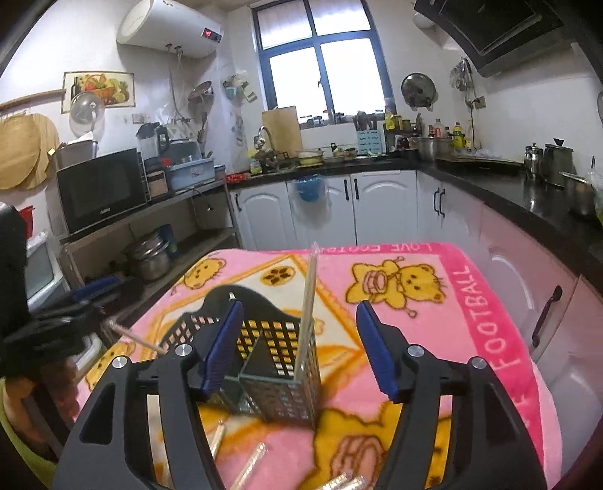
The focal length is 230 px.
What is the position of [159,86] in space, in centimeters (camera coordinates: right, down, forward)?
(-104.3, -120.0, 116.9)

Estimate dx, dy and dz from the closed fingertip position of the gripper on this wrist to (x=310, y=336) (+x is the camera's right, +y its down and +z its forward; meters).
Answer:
(0.010, 0.049, 0.083)

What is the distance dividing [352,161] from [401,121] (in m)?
0.582

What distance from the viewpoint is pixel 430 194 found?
39.61 inches

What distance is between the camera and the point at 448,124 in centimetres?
135.8

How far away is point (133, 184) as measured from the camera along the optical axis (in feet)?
2.508

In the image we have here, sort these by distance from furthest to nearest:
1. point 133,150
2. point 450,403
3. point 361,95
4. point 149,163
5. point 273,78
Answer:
1. point 273,78
2. point 361,95
3. point 149,163
4. point 133,150
5. point 450,403

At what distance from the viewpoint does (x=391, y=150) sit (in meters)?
1.576

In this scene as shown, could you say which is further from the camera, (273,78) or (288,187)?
(273,78)

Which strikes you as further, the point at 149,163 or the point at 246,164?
the point at 246,164

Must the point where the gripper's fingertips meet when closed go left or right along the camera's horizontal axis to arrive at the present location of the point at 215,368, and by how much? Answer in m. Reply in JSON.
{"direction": "left", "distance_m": 0.031}

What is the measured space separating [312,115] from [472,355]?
201.8 centimetres

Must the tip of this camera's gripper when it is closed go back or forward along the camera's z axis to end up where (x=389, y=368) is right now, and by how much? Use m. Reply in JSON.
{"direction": "back", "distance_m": 0.061}

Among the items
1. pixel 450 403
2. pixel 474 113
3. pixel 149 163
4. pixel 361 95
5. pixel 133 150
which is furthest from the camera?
pixel 361 95

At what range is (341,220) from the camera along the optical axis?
1452mm

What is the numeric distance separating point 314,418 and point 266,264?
1.543ft

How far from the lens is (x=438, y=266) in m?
0.475

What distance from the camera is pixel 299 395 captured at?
183 millimetres

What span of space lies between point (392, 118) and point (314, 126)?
0.668 meters

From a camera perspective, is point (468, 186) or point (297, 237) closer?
point (468, 186)

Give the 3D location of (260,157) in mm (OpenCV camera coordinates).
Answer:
(-303, -709, 1724)

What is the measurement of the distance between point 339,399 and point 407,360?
23.0cm

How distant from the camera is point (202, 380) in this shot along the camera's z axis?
0.204 ft

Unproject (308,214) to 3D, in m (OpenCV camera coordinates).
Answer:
(0.057, -0.214, 1.493)

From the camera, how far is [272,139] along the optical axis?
1.816 metres

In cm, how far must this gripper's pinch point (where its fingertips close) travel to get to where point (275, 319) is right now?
12.1

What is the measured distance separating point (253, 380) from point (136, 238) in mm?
1389
